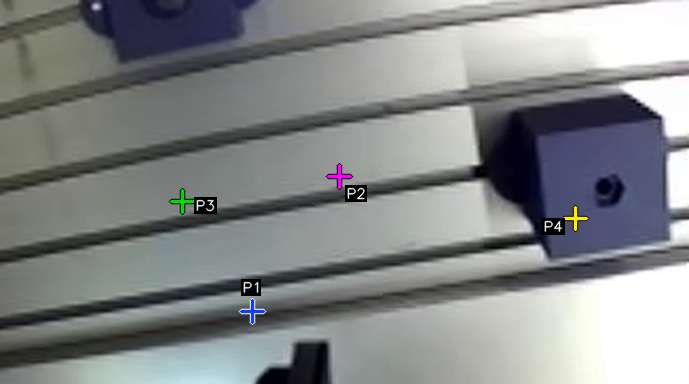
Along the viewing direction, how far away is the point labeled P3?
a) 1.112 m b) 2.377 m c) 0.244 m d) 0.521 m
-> d) 0.521 m
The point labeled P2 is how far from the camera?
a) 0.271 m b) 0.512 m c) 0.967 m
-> b) 0.512 m
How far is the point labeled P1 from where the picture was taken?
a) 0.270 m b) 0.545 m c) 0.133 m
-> b) 0.545 m
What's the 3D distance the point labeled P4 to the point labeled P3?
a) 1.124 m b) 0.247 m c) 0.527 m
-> b) 0.247 m
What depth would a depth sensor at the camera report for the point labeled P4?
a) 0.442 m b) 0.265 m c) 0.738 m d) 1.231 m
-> a) 0.442 m
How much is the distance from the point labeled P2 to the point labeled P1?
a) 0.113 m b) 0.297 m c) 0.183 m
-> a) 0.113 m
